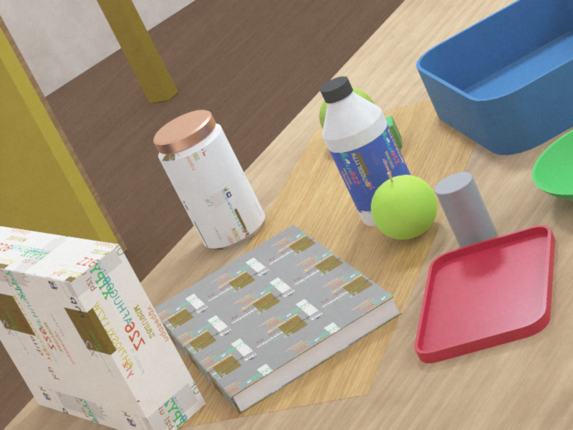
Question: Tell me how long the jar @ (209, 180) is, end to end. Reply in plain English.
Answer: close to 0.15 meters

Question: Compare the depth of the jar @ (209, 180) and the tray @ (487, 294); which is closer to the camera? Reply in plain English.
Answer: The tray, it seems.

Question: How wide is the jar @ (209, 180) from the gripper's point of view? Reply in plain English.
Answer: Somewhere near 0.07 meters.

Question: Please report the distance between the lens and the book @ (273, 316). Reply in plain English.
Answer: Estimated at 1.55 meters.

